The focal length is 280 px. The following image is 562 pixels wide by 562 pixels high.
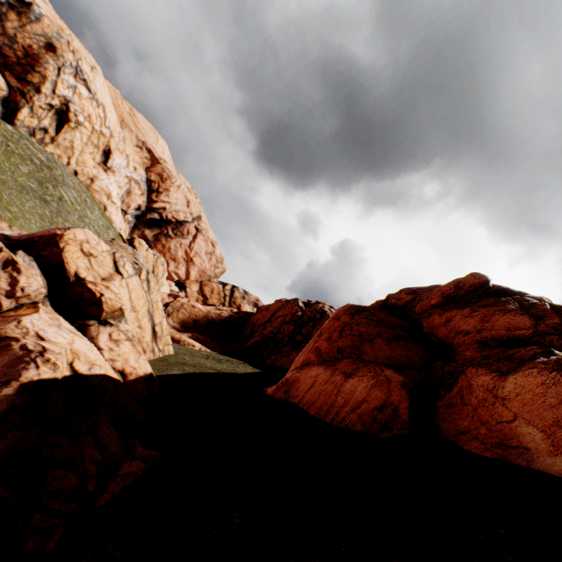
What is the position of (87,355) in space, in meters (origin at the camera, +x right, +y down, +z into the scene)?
(-7.32, 2.80, 10.62)

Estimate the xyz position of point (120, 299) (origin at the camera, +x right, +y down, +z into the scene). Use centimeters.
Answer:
(-869, 98, 1523)

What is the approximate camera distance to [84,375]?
9.86m

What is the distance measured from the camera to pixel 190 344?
25766 mm

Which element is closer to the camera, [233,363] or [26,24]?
[233,363]

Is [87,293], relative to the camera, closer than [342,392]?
No

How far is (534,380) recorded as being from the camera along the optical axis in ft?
23.0

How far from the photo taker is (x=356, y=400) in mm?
10461

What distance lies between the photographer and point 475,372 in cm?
824

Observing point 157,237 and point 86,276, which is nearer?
point 86,276

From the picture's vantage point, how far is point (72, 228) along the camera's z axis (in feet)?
46.8

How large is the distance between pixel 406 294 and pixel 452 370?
449 cm

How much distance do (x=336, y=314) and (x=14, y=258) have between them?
1460 centimetres

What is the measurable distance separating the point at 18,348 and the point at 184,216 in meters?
52.7

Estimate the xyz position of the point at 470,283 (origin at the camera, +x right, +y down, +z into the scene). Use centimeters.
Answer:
(788, 9, 1170)

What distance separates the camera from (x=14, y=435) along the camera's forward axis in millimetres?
6449

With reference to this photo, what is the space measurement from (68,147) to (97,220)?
10.7m

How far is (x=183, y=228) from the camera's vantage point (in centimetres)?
5944

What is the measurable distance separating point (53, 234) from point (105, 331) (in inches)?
202

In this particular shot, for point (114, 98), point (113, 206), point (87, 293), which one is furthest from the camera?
point (114, 98)

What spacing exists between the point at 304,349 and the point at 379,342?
459cm

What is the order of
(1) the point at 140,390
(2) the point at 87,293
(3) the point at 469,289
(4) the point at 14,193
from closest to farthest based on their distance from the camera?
(3) the point at 469,289, (1) the point at 140,390, (2) the point at 87,293, (4) the point at 14,193

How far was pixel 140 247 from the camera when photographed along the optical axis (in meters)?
44.6
